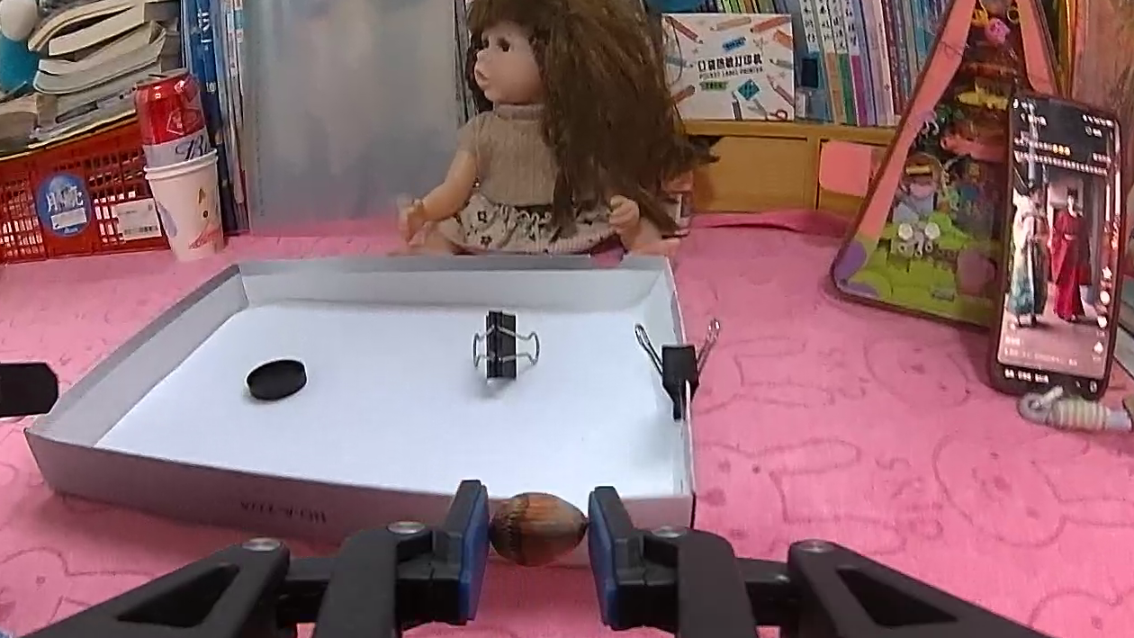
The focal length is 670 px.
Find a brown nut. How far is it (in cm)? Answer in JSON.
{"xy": [539, 528], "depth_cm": 13.5}
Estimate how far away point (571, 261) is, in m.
0.42
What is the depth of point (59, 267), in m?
0.63
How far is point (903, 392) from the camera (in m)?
0.32
